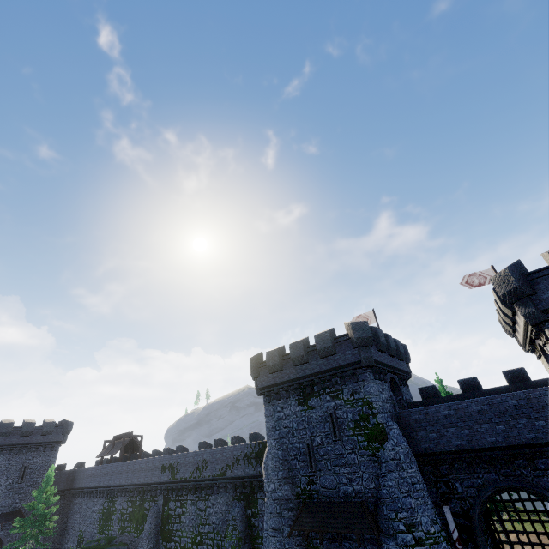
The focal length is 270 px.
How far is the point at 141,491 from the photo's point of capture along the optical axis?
3378 cm

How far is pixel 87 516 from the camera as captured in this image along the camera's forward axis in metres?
39.3

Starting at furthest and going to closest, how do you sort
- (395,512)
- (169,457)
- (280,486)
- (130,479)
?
(130,479) → (169,457) → (280,486) → (395,512)

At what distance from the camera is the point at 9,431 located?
128 feet

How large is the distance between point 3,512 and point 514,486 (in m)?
56.9

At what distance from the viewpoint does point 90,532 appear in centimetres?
3753

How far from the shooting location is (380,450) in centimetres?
1716

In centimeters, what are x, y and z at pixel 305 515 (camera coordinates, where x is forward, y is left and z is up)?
(1794, -205, -1578)

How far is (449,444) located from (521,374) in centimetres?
772

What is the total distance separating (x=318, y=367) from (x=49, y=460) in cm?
4762

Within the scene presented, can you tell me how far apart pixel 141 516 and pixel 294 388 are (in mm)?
28056

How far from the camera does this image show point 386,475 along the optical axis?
16.4 metres

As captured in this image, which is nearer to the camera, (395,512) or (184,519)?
(395,512)

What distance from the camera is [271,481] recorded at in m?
20.2

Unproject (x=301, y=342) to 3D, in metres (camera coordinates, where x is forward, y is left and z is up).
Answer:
(22.36, -2.20, -5.55)

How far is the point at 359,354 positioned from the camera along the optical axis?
19516 mm

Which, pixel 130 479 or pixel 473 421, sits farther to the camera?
pixel 130 479

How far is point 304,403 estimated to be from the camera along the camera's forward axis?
21391 millimetres

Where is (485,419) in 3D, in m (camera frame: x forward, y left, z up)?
(16.73, -12.84, -8.86)

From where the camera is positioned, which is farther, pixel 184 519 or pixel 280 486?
pixel 184 519

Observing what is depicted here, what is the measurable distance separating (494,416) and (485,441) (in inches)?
61.0

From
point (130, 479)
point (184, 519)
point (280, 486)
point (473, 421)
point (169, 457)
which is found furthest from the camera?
point (130, 479)

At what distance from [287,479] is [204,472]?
42.4ft
